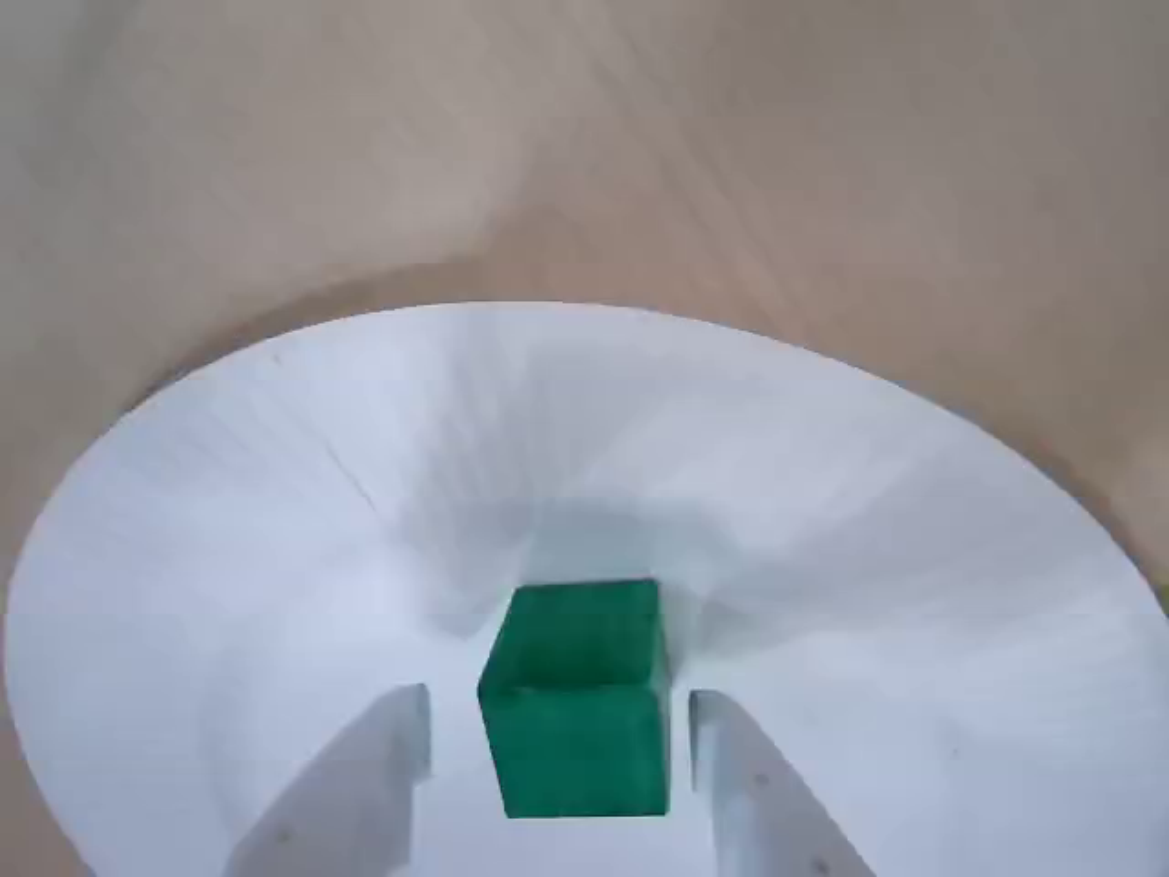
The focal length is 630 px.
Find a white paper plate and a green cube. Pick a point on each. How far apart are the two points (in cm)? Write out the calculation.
White paper plate: pixel (547, 441), depth: about 8.1 cm
Green cube: pixel (576, 718), depth: about 7.3 cm
Difference across the image: about 3.3 cm
Depth difference = 8.1 - 7.3 = 0.8 cm
Distance = sqrt(difference across the image^2 + depth difference^2) = sqrt(3.3^2 + 0.8^2) = 3.4 cm
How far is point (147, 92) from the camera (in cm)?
7.3
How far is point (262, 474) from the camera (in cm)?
8.6
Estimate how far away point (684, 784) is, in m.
0.110
